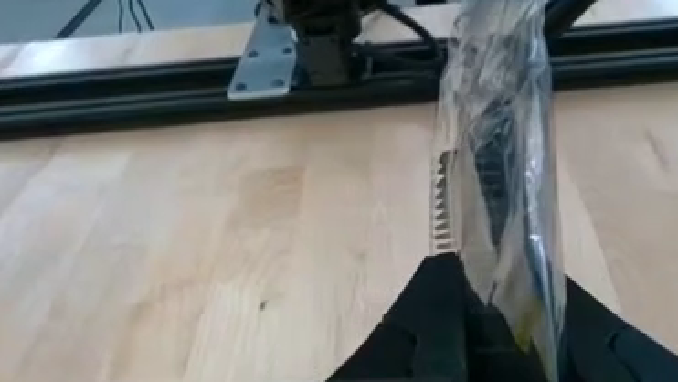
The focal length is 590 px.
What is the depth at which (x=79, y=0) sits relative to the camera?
3070mm

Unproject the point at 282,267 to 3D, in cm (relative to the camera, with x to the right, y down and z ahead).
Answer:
(-3.3, 4.6, 37.2)

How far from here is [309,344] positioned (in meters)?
0.327

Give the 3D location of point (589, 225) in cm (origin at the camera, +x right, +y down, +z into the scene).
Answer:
(15.5, 2.2, 34.9)

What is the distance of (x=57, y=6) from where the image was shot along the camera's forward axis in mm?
3073

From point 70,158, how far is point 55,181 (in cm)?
3.0

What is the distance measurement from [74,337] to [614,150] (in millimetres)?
361

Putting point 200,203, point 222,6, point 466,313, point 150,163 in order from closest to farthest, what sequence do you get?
point 466,313
point 200,203
point 150,163
point 222,6

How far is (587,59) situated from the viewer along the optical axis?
18.25 inches

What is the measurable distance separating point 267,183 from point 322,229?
2.66 inches

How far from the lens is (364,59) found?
48.4 cm

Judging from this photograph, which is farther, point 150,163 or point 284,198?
point 150,163

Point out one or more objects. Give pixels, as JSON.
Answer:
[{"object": "pouch", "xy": [499, 143]}]

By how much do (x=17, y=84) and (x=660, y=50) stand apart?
561 millimetres

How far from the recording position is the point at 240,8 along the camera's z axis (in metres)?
2.588

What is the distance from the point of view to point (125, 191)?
457 millimetres

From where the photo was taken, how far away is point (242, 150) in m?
0.470

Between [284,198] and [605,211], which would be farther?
[284,198]
